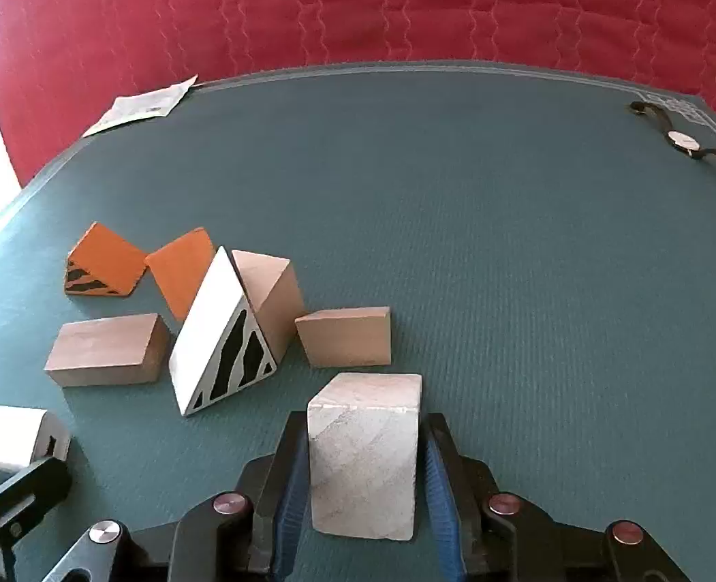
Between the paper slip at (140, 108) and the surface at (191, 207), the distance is twenty-nine centimetres.
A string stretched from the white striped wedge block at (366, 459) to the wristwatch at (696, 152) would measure thirty-three centimetres.
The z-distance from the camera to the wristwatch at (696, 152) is twenty-four centimetres.
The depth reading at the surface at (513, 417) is thirteen centimetres.
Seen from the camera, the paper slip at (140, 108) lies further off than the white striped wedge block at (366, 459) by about thirty-two centimetres.
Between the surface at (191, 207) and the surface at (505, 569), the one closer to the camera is the surface at (505, 569).
